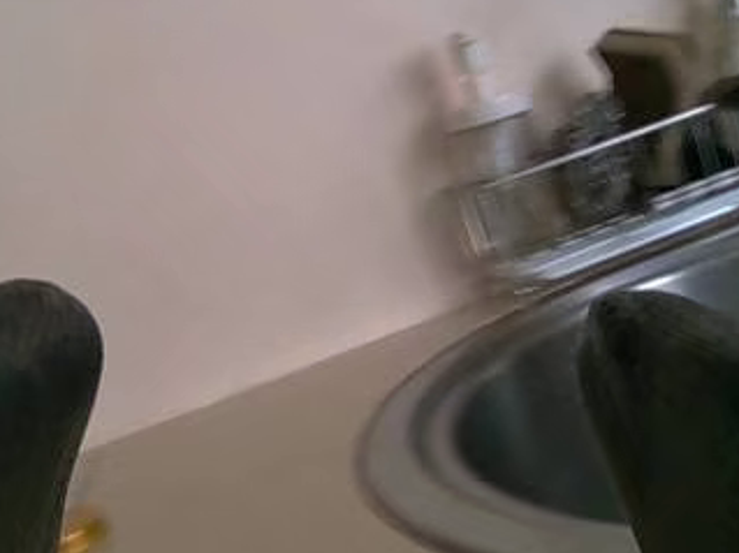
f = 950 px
Quick one: depth of pixel <696, 255>, in m? Answer: approx. 0.621 m
At what distance from the camera does pixel <66, 341> appear, in m? Answer: approx. 0.091 m
From the camera's point of view, which is nearer: pixel <344, 526> or pixel <536, 396>? Answer: pixel <344, 526>
Checking: how far is pixel <520, 61> from my camera right now, in m? Answer: approx. 0.681 m
Tell me the distance from the viewpoint to pixel <603, 271>. Answer in m. Answer: approx. 0.632 m
Camera-to-pixel <306, 301> range, in m? Answer: approx. 0.665 m
What is the distance between pixel <696, 255> and pixel <66, 341>, measured point to point, in m? Answer: approx. 0.580 m
